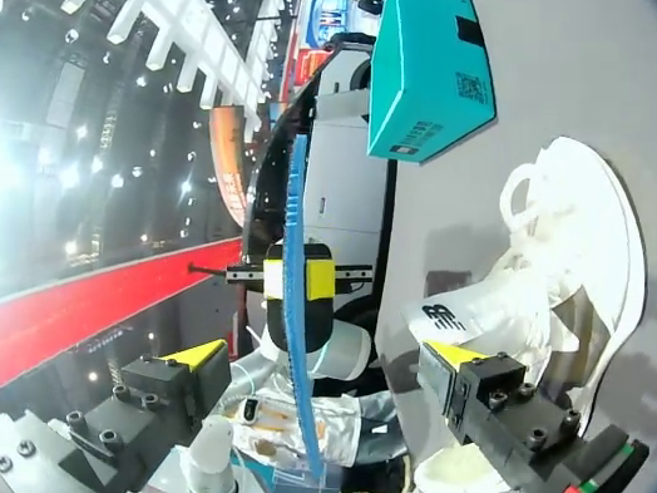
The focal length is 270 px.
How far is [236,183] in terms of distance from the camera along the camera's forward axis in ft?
18.601

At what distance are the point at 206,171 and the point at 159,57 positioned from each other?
3.122 meters

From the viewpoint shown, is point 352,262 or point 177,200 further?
point 177,200

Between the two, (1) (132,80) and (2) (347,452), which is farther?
(1) (132,80)

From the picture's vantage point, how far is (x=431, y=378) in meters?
0.093

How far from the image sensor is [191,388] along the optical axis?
0.071 m

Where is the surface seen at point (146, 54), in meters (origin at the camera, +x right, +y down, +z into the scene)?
(-3.665, -3.914, 3.345)

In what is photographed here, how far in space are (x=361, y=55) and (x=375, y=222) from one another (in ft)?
6.160

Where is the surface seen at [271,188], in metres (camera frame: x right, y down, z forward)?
(-0.571, -0.581, 2.594)

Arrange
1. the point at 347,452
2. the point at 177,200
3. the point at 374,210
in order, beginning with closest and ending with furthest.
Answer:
the point at 347,452, the point at 374,210, the point at 177,200

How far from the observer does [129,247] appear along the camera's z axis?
13.629 ft

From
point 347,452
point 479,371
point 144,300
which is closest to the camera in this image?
point 479,371

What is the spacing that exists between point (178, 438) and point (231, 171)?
6.227m

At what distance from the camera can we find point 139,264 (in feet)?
14.181

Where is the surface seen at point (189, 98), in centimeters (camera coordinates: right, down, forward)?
(-316.3, -341.7, 483.1)

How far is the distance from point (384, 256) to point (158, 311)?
16.564 feet

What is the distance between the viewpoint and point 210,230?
6.141 metres

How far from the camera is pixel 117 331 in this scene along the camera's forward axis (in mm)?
3819

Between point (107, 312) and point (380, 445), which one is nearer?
point (380, 445)

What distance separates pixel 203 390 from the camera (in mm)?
79

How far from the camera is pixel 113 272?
147.06 inches

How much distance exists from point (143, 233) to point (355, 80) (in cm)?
475.9

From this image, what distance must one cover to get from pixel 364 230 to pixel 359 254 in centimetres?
23.5
